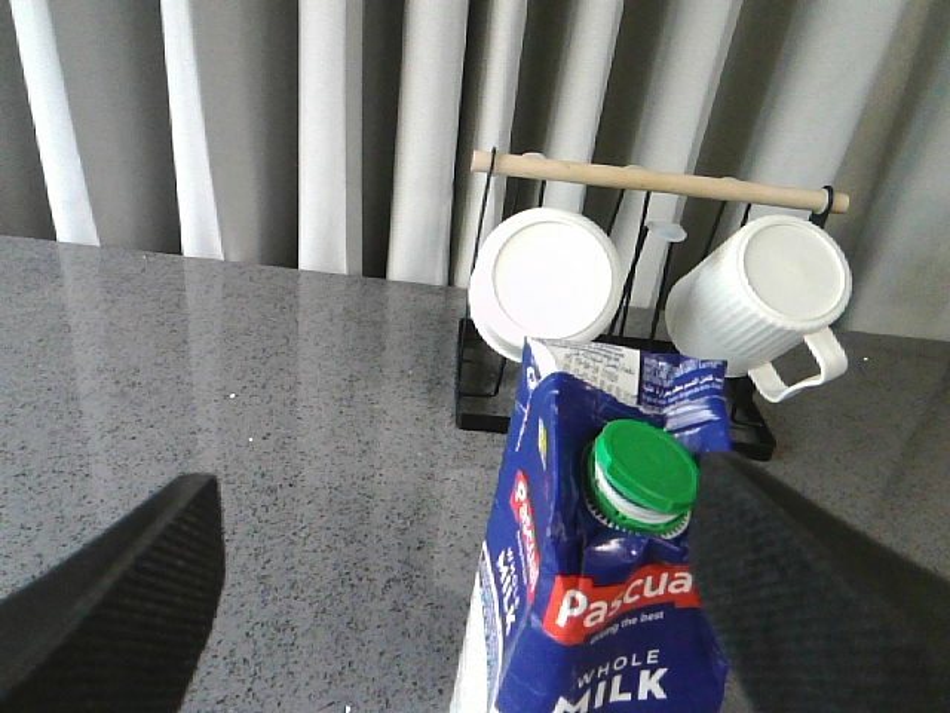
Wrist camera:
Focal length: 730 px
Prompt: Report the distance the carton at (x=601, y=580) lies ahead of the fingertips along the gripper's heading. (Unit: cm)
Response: 5.7

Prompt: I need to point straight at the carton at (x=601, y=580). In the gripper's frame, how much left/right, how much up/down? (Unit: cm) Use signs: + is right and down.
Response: 3.4, 5.6

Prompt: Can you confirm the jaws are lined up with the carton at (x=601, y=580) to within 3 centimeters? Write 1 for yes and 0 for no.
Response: 0

